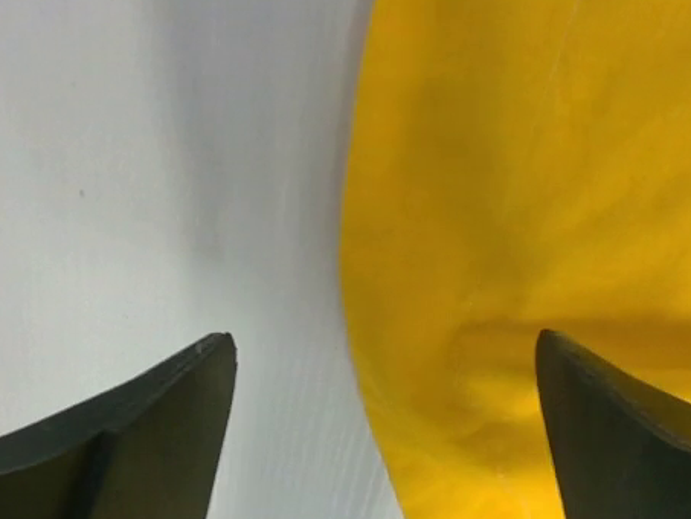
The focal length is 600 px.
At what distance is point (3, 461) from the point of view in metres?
0.073

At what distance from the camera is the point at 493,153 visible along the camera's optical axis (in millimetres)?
145

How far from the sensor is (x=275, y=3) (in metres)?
0.139

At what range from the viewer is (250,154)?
0.514 ft

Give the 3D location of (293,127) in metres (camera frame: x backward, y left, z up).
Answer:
(-0.151, 0.013, 0.033)

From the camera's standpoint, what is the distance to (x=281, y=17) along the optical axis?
14.0 cm

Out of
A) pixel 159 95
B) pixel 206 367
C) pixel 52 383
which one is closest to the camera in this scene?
pixel 206 367

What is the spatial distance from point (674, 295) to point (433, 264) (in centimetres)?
6.5

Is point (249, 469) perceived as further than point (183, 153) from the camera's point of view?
Yes

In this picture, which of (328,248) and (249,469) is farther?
(249,469)

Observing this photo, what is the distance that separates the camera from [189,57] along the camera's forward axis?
0.148 m

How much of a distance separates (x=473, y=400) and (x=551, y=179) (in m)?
0.071

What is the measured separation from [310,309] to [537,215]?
2.71 inches

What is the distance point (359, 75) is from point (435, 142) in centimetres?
2.4

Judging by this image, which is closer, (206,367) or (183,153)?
(206,367)

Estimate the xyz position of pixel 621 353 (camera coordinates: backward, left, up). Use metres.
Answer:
(-0.163, -0.078, -0.026)

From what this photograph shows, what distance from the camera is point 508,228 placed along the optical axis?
0.152 m

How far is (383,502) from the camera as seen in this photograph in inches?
8.02

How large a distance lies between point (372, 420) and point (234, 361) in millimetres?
57

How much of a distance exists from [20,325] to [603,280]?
7.00 inches

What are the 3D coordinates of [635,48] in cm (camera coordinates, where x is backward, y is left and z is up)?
(-13.0, -6.5, 4.7)

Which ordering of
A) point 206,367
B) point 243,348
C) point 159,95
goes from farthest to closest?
point 243,348 > point 159,95 > point 206,367

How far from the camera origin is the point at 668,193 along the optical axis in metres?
0.142
